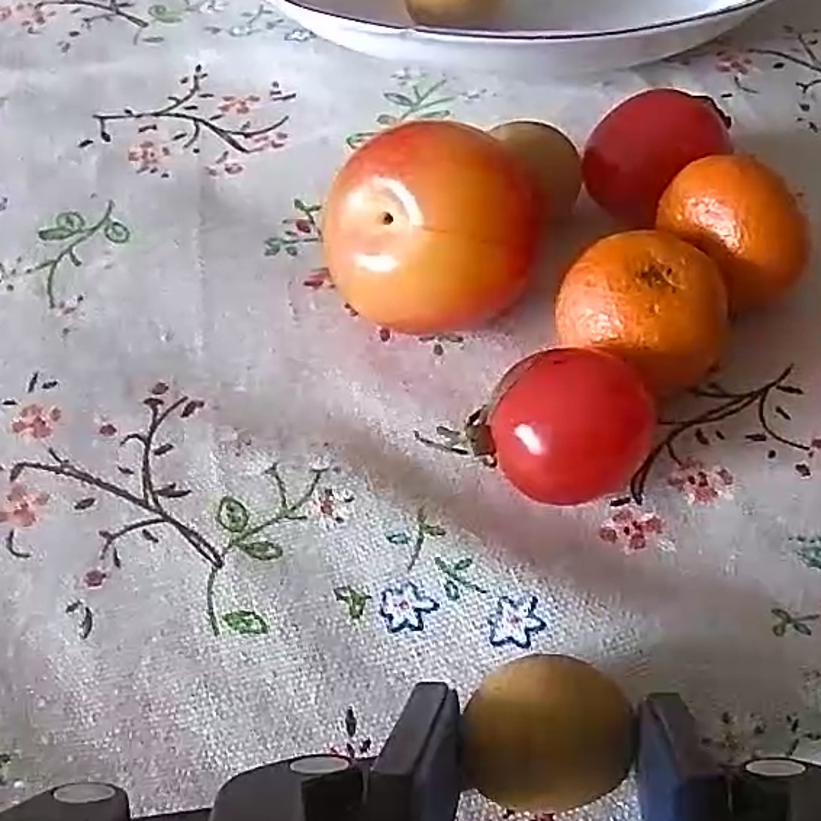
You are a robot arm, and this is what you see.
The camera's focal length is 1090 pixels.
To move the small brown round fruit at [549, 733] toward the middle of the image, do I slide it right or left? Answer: left
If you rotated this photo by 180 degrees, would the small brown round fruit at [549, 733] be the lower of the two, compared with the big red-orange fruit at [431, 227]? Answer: no
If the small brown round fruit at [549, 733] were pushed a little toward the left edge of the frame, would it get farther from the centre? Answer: no
